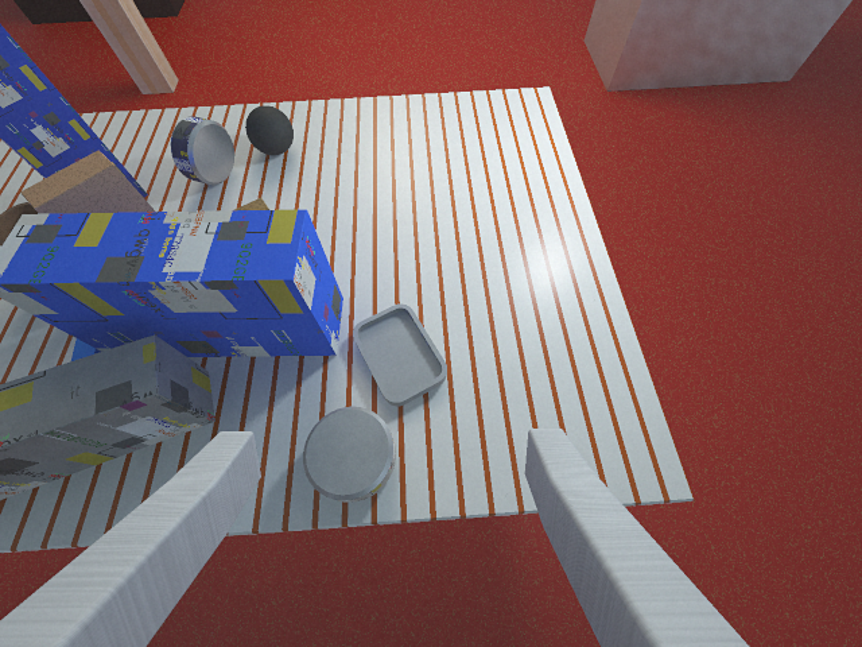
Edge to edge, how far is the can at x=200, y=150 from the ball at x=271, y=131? around 0.9 in
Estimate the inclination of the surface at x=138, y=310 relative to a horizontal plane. around 90°
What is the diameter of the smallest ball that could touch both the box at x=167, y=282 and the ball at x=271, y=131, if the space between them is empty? around 9.5 in
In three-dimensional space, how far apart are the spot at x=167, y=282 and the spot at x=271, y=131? around 13.5 in
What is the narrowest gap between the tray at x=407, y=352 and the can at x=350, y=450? around 0.8 in
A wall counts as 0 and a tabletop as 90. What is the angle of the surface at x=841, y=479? around 90°
